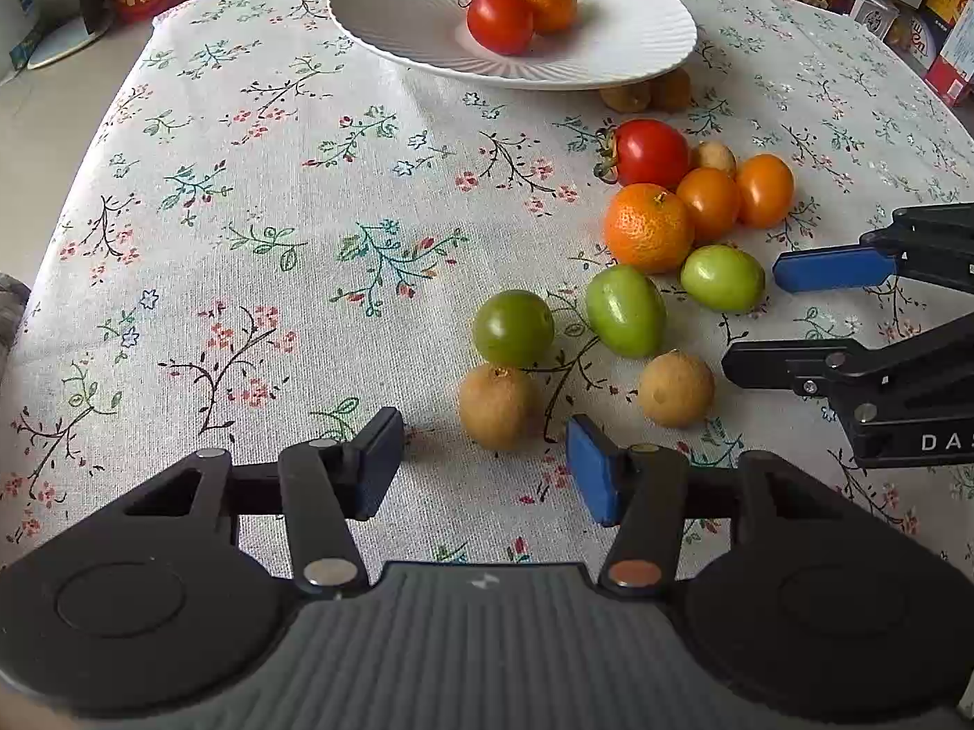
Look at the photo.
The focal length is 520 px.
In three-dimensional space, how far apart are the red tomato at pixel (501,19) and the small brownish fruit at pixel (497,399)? 8.0 inches
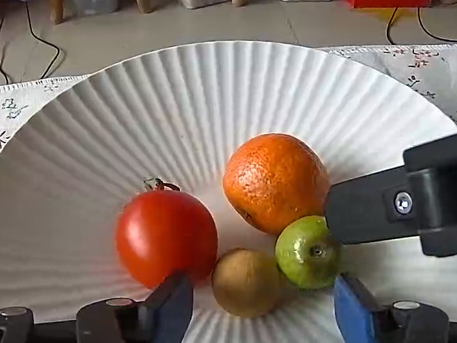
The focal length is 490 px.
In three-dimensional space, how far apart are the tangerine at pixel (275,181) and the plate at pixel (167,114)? 3.1 inches
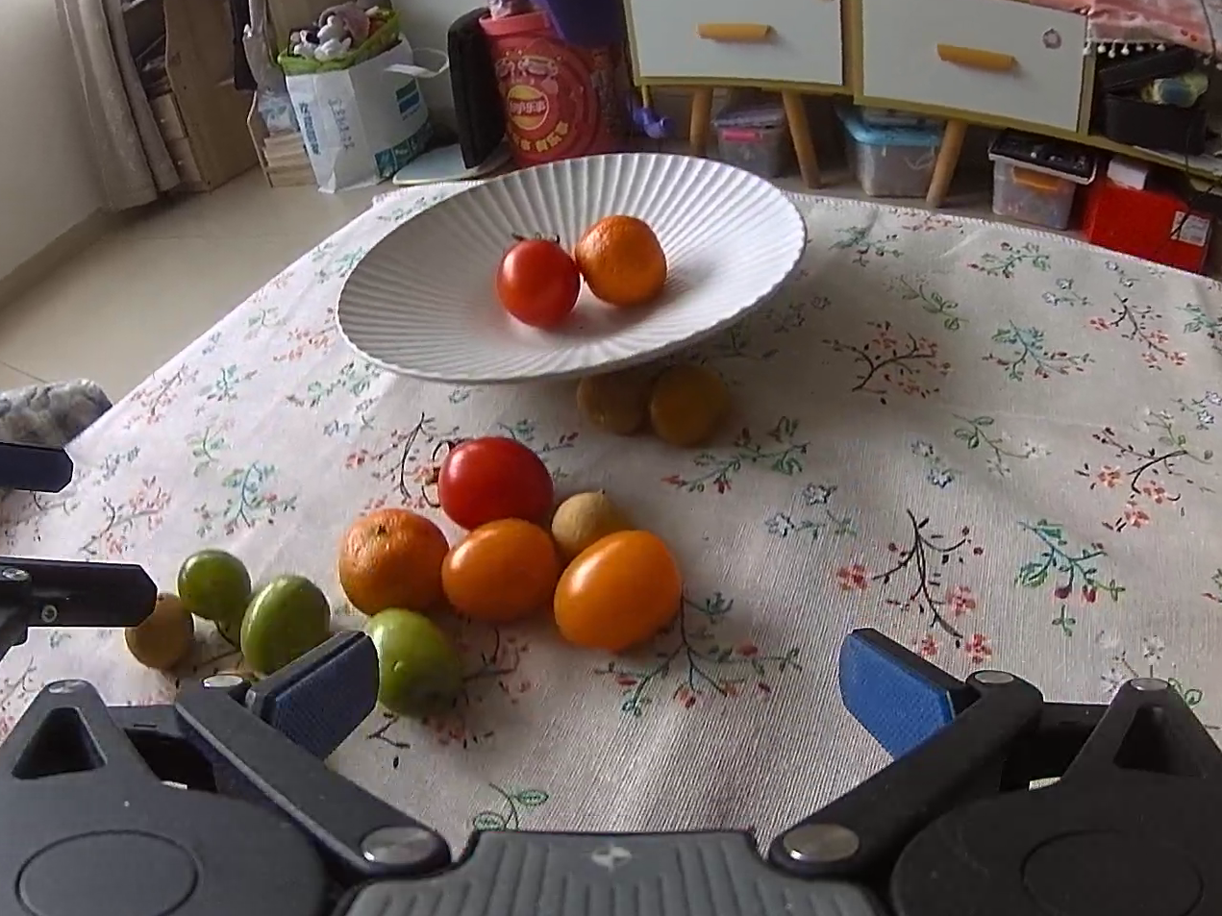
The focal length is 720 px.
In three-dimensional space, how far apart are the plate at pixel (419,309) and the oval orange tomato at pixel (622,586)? 7.3 inches
